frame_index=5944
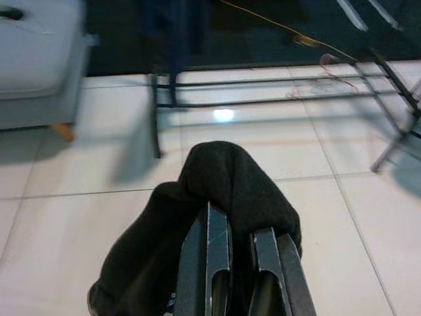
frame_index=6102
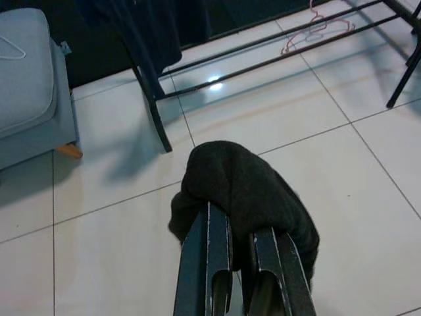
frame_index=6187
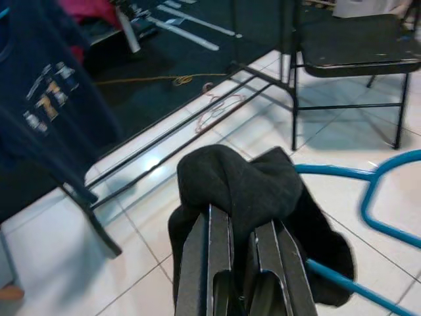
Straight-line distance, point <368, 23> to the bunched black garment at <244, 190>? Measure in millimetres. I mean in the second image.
approx. 1313mm

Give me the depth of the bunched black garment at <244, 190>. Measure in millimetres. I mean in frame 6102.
approx. 87mm

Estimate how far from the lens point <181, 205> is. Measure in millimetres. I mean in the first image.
approx. 106mm

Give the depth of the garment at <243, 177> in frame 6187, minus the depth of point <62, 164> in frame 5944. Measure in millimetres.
-830mm

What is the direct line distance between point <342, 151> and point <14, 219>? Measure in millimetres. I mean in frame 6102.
approx. 1102mm

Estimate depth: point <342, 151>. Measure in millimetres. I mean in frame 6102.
approx. 859mm

